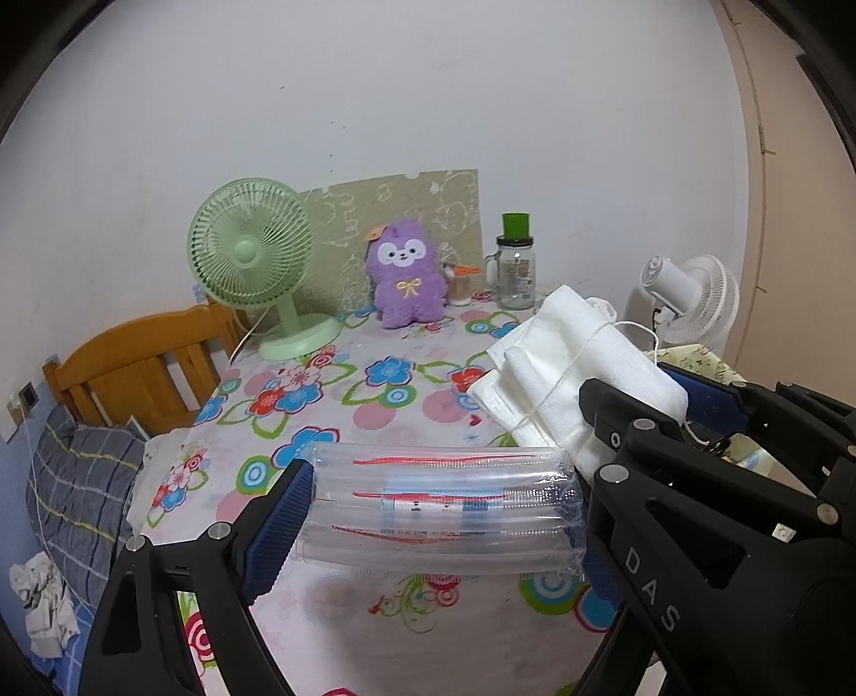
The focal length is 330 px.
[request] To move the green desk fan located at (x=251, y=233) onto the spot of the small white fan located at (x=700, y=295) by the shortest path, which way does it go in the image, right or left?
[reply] right
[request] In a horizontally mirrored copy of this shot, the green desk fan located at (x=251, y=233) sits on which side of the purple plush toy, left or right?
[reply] right
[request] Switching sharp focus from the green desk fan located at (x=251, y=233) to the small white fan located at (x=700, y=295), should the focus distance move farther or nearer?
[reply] farther
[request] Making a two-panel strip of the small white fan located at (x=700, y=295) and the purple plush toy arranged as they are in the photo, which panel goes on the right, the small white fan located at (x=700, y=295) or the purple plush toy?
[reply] the small white fan
